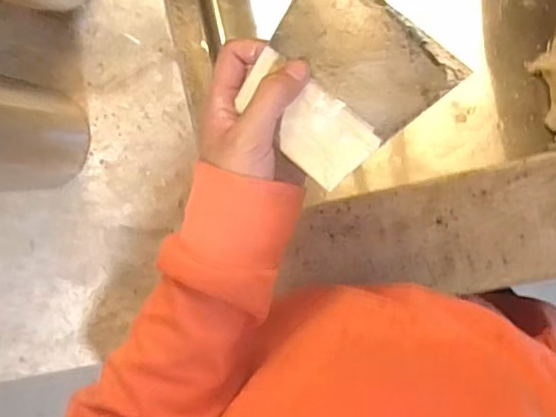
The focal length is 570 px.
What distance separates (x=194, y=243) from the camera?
0.314 m

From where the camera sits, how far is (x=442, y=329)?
1.164ft

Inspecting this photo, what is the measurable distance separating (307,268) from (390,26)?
0.697 ft

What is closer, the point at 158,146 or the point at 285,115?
the point at 285,115

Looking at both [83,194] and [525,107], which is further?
[525,107]

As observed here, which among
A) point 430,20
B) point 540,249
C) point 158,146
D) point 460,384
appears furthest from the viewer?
point 430,20

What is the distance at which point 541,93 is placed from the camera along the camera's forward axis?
0.609 meters

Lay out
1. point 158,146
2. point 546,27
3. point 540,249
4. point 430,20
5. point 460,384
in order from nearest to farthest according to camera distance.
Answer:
point 460,384 → point 540,249 → point 158,146 → point 546,27 → point 430,20

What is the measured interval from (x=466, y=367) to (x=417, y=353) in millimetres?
30

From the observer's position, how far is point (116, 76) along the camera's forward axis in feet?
1.570

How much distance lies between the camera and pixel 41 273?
50.5 centimetres

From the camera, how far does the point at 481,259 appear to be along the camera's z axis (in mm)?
427

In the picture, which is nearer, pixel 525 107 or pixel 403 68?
pixel 403 68

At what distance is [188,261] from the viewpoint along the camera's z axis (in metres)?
0.314

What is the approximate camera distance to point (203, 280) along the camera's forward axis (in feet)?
1.033

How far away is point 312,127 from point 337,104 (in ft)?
0.062

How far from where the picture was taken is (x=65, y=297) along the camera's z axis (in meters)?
0.502

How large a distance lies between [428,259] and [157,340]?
22.2 centimetres

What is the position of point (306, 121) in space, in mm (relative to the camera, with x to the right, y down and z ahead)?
(17, -49, 320)

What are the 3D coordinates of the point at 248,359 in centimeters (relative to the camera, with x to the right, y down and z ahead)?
(-2.0, 10.3, 39.0)

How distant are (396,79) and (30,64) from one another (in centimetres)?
34.2

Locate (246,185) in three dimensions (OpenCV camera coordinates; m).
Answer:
(-0.016, -0.012, 0.307)

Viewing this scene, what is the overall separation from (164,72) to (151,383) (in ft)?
0.860
